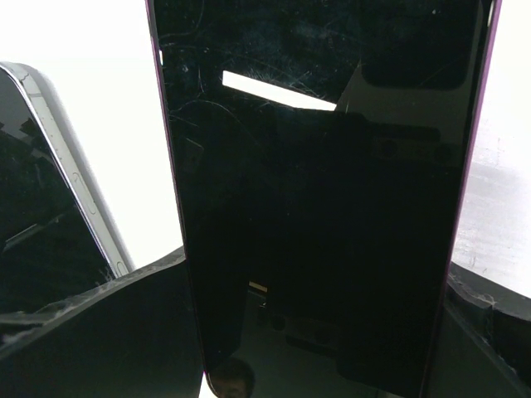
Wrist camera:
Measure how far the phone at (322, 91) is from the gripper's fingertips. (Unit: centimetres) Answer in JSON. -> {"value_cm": 8.9}
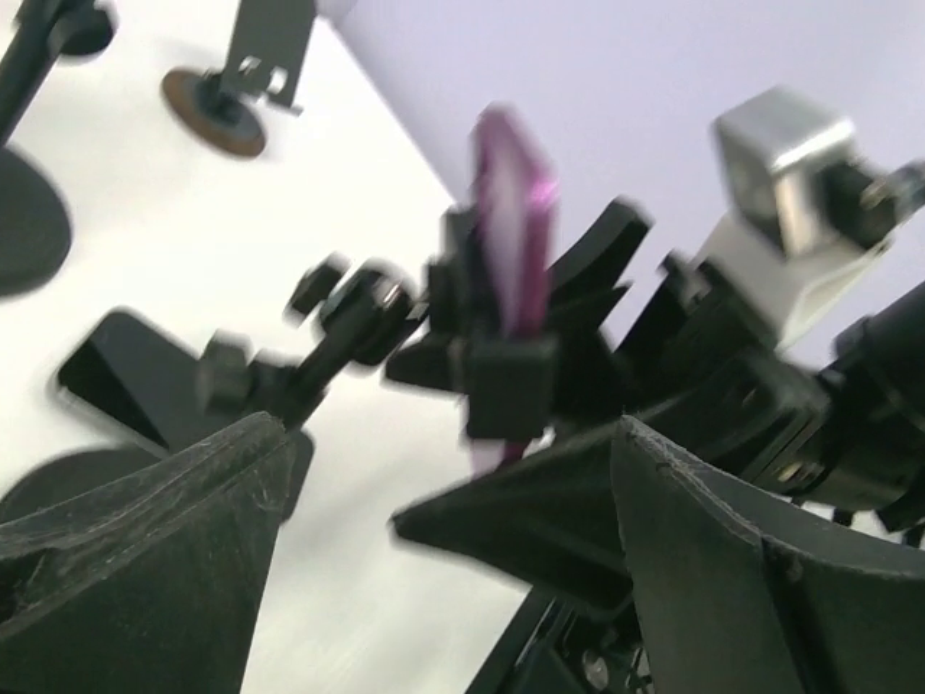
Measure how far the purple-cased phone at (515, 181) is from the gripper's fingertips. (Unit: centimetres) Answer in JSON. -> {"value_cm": 6.6}
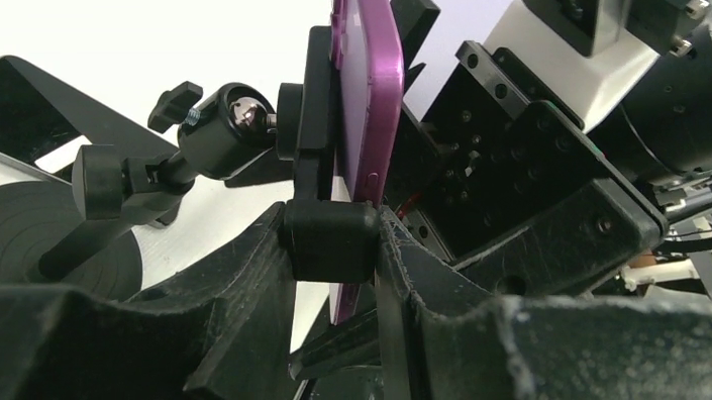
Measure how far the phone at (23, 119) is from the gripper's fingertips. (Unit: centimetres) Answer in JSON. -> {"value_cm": 23.8}
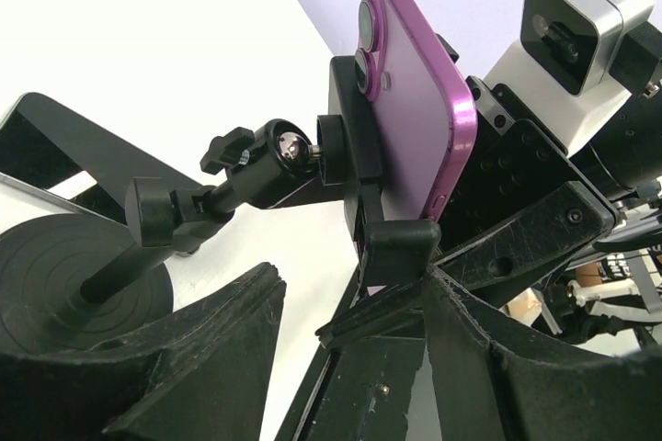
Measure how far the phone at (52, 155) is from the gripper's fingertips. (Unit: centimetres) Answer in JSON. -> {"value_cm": 23.8}
